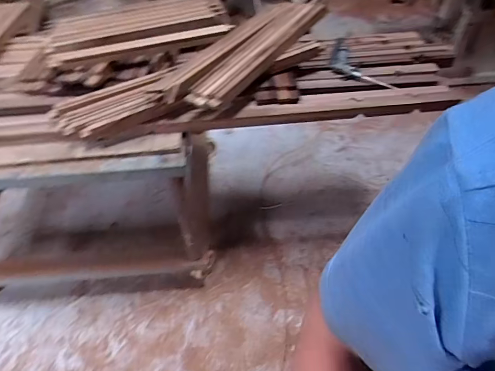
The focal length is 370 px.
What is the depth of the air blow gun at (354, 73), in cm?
105.9
